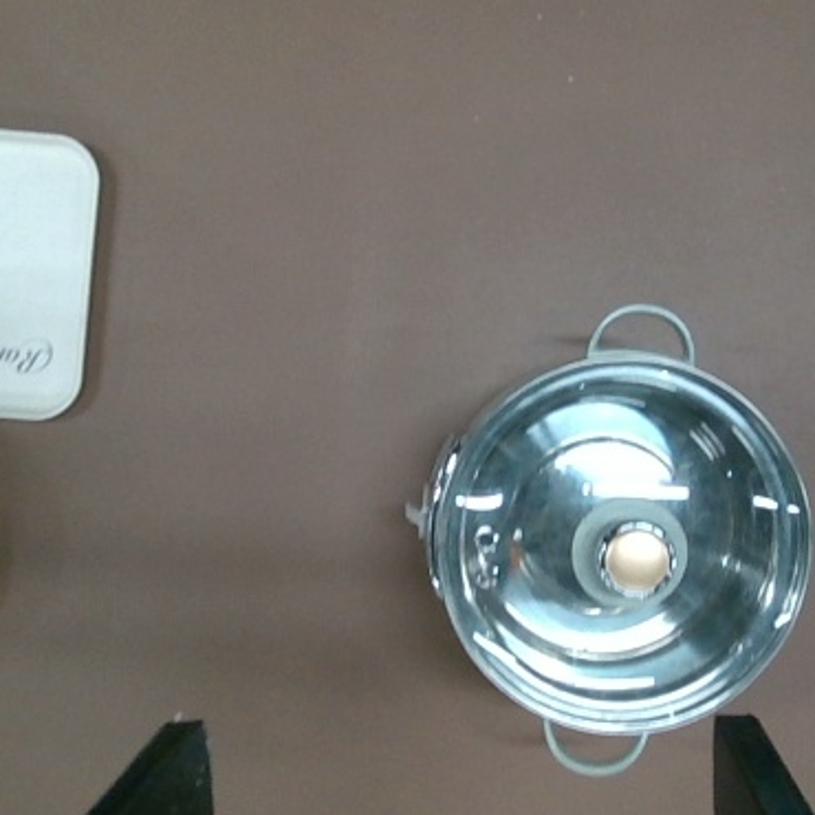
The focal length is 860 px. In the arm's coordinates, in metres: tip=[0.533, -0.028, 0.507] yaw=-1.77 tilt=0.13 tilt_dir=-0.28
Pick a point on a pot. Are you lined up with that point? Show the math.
Pot: at (624, 551)
Where the gripper would land: (491, 512)
Offset right in the picture ≈ 0.079 m
Offset up in the picture ≈ -0.014 m
Picture right, in the arm's axes = (cos(yaw), sin(yaw)) = (cos(-1.77), sin(-1.77)) = (-0.198, -0.980)
Picture up, in the arm's axes = (-sin(yaw), cos(yaw)) = (0.980, -0.198)
Move = offset right * picture right + offset up * picture up = 0.079 * (-0.198, -0.980) + (-0.014) * (0.980, -0.198) = (-0.029, -0.075) m
New position = tip + move = (0.533, -0.028) + (-0.029, -0.075) = (0.504, -0.103) m
Distance to move = sqrt((-0.029)^2 + (-0.075)^2) = 0.080 m
Lined up (within 0.02 m)? 0.080 >= 0.02, so no
